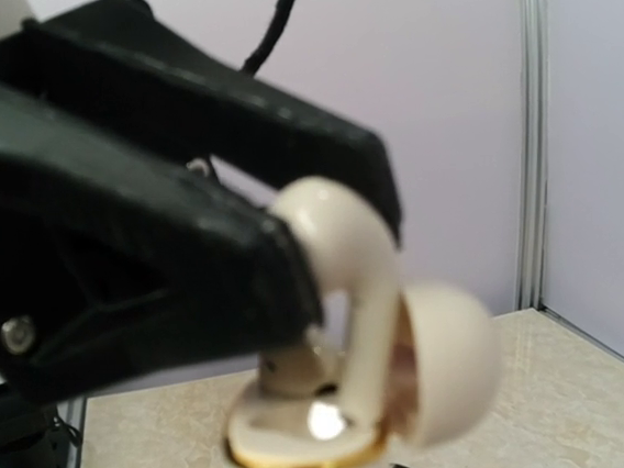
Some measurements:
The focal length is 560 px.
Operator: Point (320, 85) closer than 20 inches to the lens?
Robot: No.
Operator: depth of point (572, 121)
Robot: 79.6 centimetres.
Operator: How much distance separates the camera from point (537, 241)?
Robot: 90.9 centimetres.
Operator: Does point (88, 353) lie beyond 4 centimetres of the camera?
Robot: Yes.
